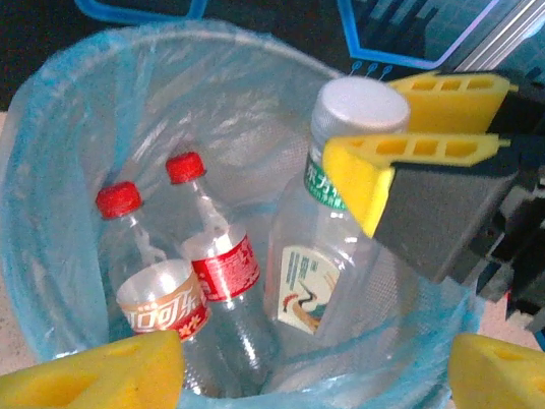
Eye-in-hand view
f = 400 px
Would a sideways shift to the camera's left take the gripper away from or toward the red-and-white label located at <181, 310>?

toward

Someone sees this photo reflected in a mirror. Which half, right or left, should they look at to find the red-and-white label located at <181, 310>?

right

